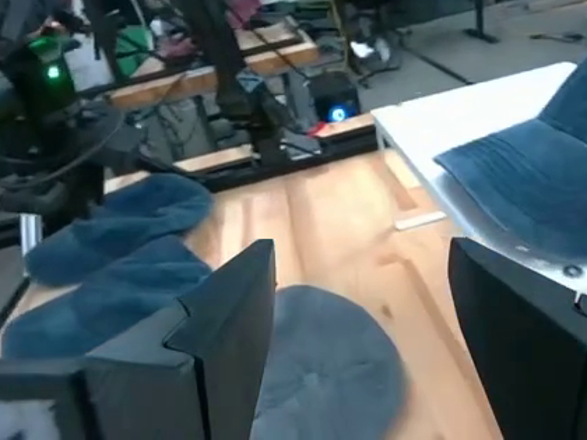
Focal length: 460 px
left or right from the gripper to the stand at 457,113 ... right
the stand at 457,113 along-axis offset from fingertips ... 34 centimeters
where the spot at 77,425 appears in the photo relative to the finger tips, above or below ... below
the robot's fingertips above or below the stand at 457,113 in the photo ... below
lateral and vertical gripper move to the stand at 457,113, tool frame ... right by 11 centimeters, down by 4 centimeters
